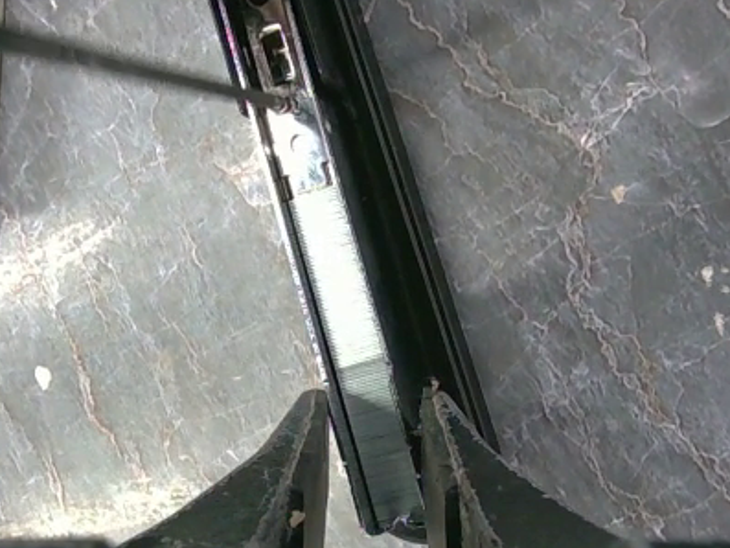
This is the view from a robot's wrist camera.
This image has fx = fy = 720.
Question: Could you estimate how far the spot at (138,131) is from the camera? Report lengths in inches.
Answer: 8.2 in

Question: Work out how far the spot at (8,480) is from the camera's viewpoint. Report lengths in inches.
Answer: 9.3 in

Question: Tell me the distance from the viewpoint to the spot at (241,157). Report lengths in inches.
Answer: 7.7 in

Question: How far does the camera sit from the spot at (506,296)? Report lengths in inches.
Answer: 6.7 in

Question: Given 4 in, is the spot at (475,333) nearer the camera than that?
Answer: No

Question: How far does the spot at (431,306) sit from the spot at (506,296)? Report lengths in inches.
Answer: 1.0 in

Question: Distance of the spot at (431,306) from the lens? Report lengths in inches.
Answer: 6.1 in

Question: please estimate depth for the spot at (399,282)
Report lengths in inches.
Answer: 6.1 in

